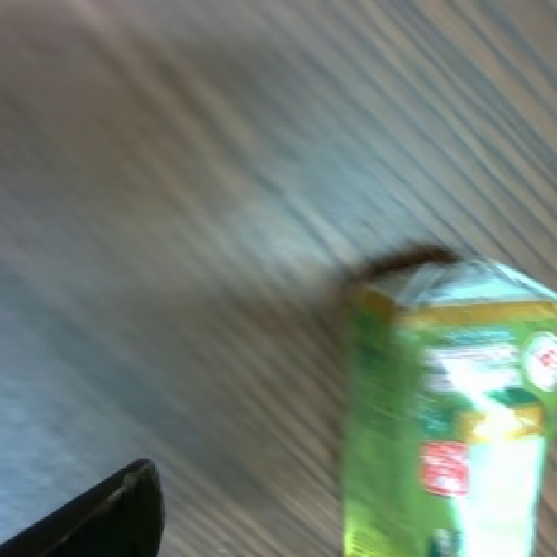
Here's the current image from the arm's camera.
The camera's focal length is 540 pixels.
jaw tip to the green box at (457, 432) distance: 1.9 in
